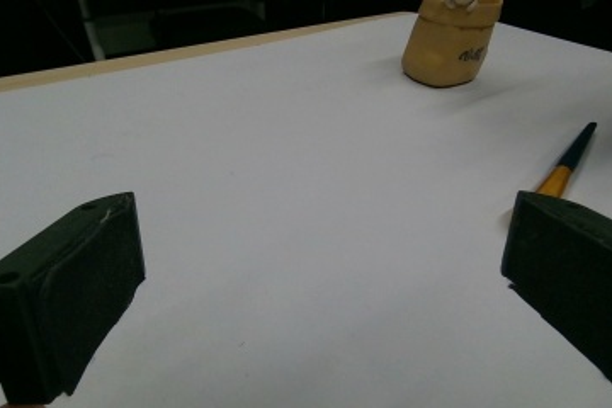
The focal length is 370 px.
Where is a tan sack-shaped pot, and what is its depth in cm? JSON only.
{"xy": [446, 50], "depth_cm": 35.7}
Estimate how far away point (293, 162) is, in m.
0.27
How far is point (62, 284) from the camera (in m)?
0.06
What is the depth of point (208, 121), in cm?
31.2
